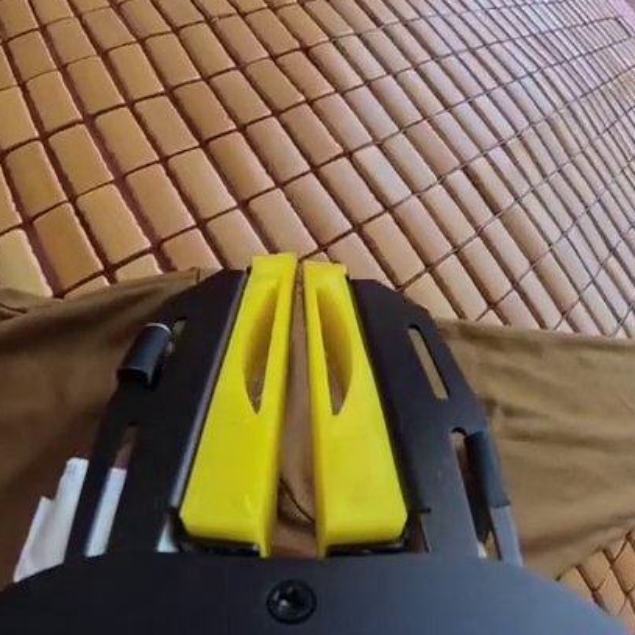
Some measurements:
Prompt: Report the depth value at the surface at (287, 81). Measure in m.
Response: 0.263 meters

Prompt: I want to know how far the surface at (175, 11) is from the camera. Measure in m.
Response: 0.246 meters

Prompt: How far off is the surface at (412, 33) from whoever took this picture (m)?
Response: 0.315 meters

Prompt: What's the distance to the surface at (620, 578) from the camera position (m)?
Response: 0.264 meters

